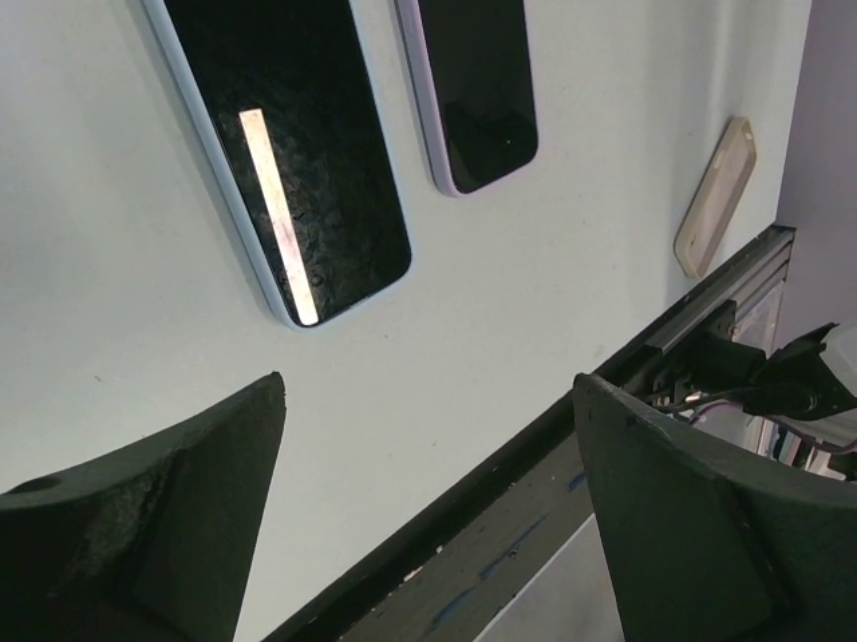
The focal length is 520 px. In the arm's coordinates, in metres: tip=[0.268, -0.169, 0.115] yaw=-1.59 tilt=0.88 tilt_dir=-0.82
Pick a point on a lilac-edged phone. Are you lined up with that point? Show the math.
Lilac-edged phone: at (469, 52)
Spot straight below the gripper: (272, 312)
Gap right in the picture ≈ 0.108 m
Gap up in the picture ≈ 0.110 m
Picture right, in the arm's axes = (cos(yaw), sin(yaw)) = (cos(-1.59), sin(-1.59)) = (-0.019, -1.000)
Picture up, in the arm's axes = (-sin(yaw), cos(yaw)) = (1.000, -0.019)
Move = gap right * picture right + gap up * picture up = 0.108 * (-0.019, -1.000) + 0.110 * (1.000, -0.019) = (0.108, -0.110) m
New position = tip + move = (0.268, -0.169) + (0.108, -0.110) = (0.376, -0.279) m
Length of the move = sqrt(0.108^2 + (-0.110)^2) = 0.154 m
Lined up (within 0.02 m)? 0.154 >= 0.02, so no
